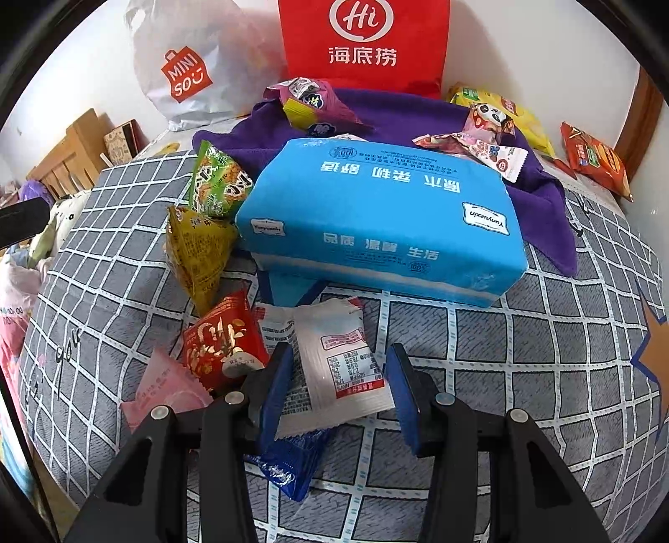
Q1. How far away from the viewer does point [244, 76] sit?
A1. approximately 10.8 in

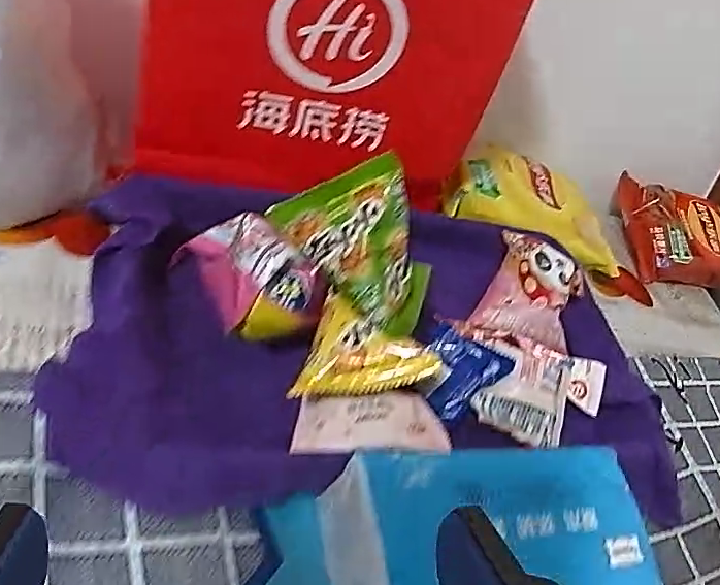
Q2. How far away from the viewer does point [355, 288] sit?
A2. approximately 12.1 in

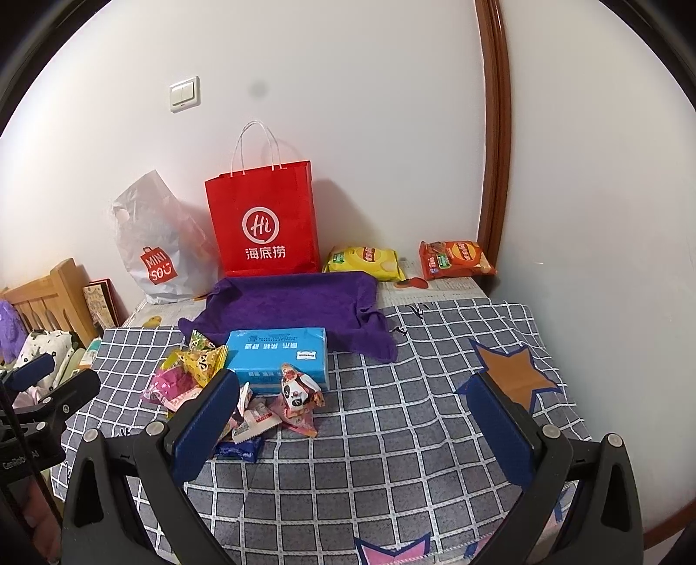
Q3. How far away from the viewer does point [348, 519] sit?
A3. approximately 8.4 in

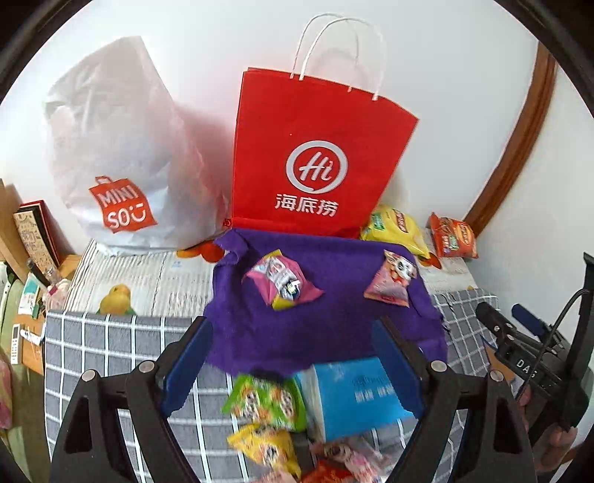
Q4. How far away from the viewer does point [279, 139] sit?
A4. approximately 10.1 in

